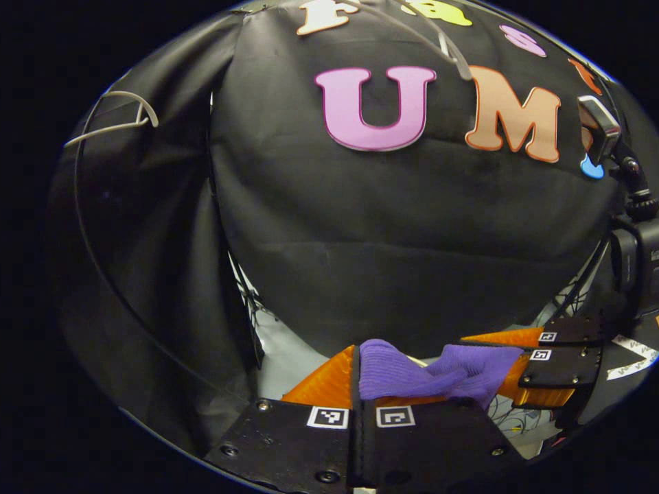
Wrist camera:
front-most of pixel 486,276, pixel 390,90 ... pixel 390,90
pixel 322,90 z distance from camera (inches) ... 16.7
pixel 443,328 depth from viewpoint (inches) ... 26.8
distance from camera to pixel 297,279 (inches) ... 27.9
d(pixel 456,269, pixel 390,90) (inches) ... 23.4
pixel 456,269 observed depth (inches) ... 22.7
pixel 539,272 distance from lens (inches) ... 18.5
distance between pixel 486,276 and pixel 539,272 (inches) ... 8.2
